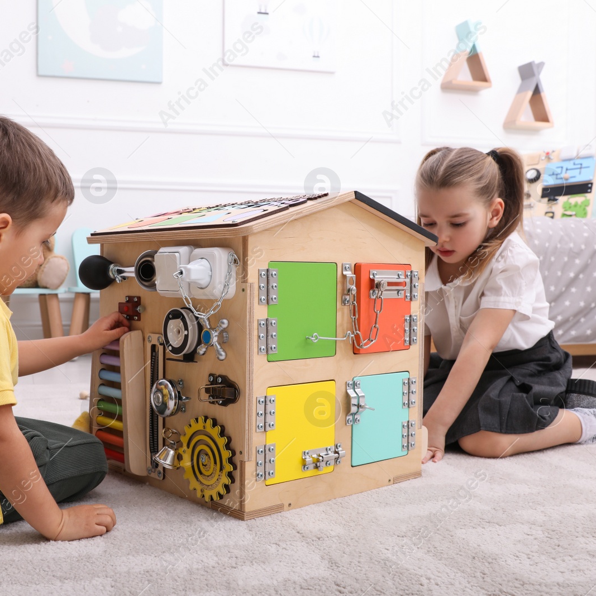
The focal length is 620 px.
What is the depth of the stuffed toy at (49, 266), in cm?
215.0
